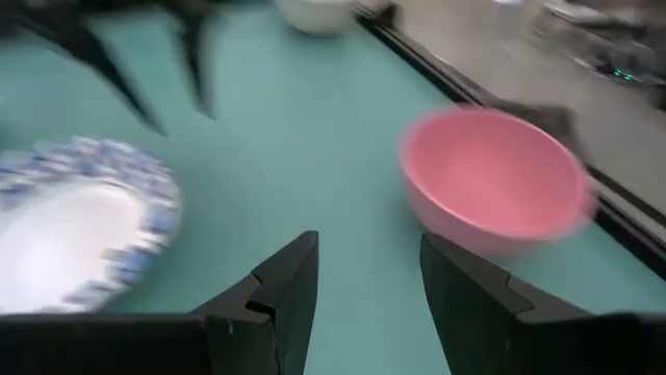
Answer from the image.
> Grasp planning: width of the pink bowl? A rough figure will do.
14 centimeters.
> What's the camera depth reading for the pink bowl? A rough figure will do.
34 centimeters.
